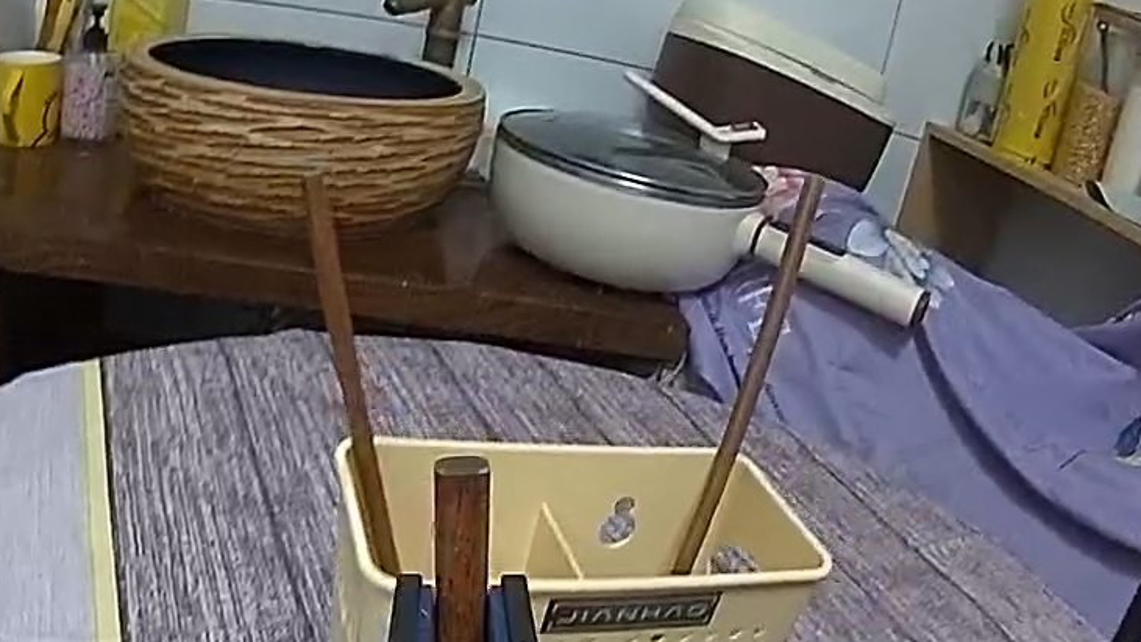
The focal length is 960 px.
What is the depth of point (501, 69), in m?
1.237
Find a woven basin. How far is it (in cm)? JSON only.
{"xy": [223, 119], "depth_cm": 81.7}
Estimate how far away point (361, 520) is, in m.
0.266
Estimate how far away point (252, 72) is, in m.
1.090
